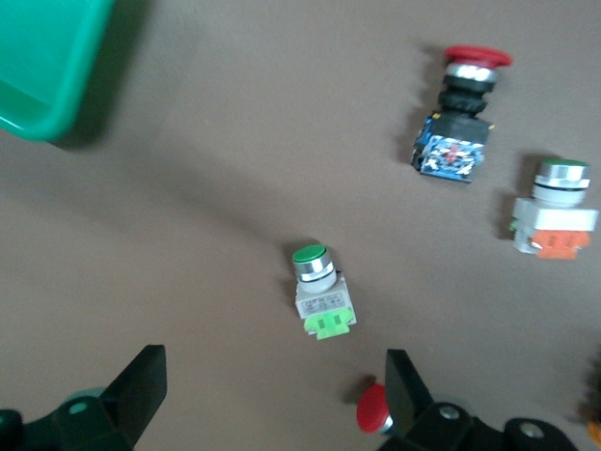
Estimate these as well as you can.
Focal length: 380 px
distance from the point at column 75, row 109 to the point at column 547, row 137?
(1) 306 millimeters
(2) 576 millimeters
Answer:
1
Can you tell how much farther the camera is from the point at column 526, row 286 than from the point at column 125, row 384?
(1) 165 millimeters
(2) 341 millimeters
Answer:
1
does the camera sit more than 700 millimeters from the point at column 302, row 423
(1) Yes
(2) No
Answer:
2
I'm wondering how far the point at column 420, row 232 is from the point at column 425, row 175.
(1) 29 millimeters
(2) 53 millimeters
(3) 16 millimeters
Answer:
2
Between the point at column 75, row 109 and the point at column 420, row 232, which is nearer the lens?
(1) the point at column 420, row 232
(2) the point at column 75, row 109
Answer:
2
